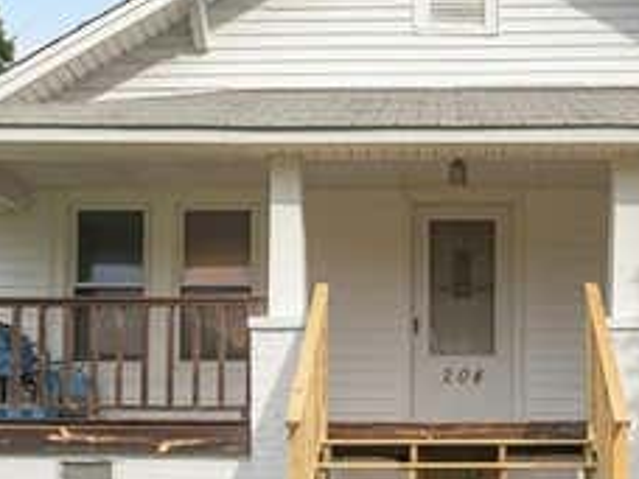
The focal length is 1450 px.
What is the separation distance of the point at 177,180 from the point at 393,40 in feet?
7.67

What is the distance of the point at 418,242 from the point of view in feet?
43.3

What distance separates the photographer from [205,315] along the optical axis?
1336 centimetres

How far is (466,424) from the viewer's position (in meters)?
12.2

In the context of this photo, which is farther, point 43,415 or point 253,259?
point 253,259

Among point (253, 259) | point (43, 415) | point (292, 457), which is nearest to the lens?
point (292, 457)

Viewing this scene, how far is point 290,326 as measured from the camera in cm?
1074

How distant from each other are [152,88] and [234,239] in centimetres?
158

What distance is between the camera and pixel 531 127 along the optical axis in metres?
10.4

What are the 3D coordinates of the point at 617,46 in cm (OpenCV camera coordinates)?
(267, -173, 1275)

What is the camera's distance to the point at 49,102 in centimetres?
1300

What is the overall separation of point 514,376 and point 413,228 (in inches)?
64.2

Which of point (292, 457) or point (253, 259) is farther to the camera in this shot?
point (253, 259)

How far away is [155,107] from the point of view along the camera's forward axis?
12.1 meters

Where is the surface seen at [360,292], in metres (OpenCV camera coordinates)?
(0.37, 0.48, 13.20)

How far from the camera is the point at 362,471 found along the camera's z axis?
11390 millimetres

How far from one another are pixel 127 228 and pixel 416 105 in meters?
3.44

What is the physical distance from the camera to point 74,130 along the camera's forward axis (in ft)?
35.1

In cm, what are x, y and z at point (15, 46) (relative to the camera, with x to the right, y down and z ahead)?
(-787, -503, 3822)

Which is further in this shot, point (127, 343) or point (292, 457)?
point (127, 343)

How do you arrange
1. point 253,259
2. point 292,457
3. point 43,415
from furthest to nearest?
1. point 253,259
2. point 43,415
3. point 292,457

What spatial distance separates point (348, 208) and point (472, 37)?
192 cm

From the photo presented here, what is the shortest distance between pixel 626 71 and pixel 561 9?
0.80 m
